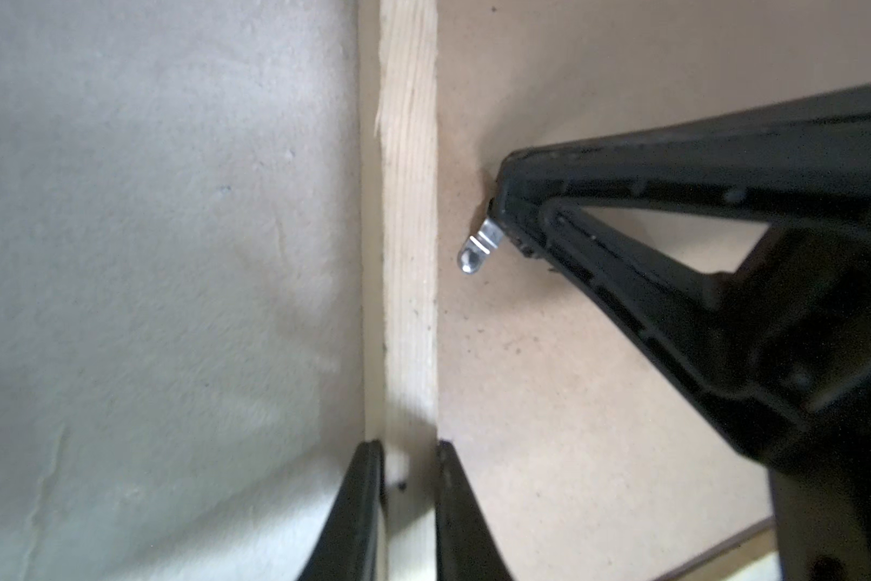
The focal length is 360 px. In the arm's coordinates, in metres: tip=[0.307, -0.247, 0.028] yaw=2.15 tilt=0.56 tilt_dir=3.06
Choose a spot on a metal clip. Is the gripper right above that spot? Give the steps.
Metal clip: at (481, 242)
Spot straight below the gripper: (388, 440)
Offset right in the image ~ 0.027 m
Offset up in the image ~ 0.054 m
Image right, in the arm's axes = (cos(yaw), sin(yaw)) = (cos(2.15), sin(2.15)) = (-0.547, 0.837)
Image up, in the arm's axes = (-sin(yaw), cos(yaw)) = (-0.837, -0.547)
Move = offset right * image right + offset up * image up = 0.027 * (-0.547, 0.837) + 0.054 * (-0.837, -0.547) = (-0.060, -0.007) m
Goal = tip + move = (0.307, -0.247) + (-0.060, -0.007) = (0.247, -0.254) m
Length of the move = sqrt((-0.060)**2 + (-0.007)**2) = 0.060 m
Lined up (within 0.02 m)? 0.060 >= 0.02, so no
